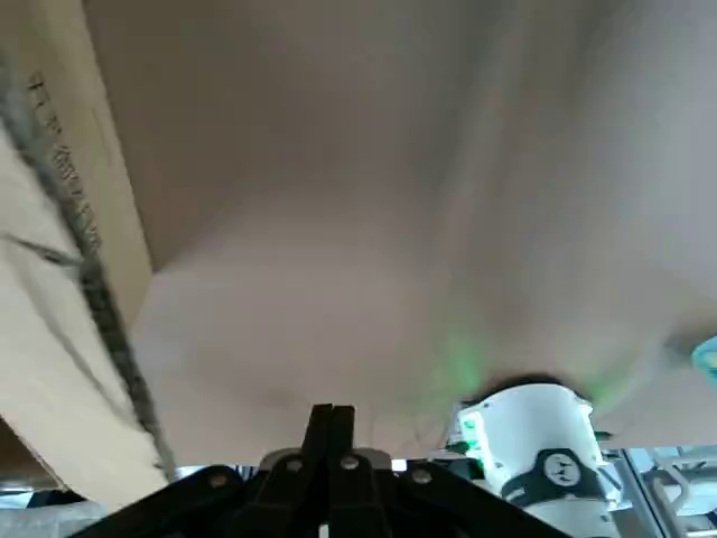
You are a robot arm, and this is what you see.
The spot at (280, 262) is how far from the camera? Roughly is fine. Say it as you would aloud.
forty-two centimetres
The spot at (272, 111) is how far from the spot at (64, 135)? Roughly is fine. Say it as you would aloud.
thirteen centimetres
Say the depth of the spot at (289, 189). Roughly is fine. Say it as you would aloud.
thirty-six centimetres
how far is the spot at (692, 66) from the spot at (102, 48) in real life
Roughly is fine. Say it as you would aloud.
thirty-nine centimetres
